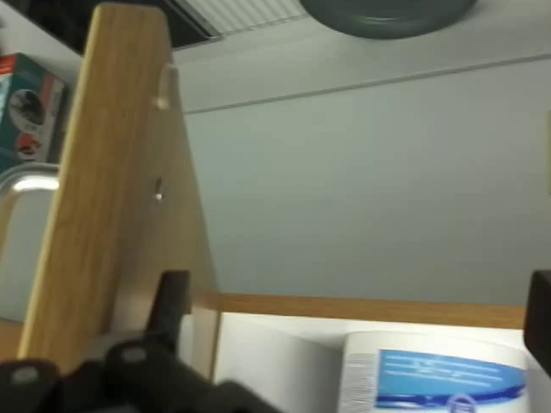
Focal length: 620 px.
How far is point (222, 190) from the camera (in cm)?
108.6
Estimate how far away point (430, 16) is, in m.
0.909
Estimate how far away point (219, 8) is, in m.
1.010
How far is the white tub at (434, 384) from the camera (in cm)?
44.2
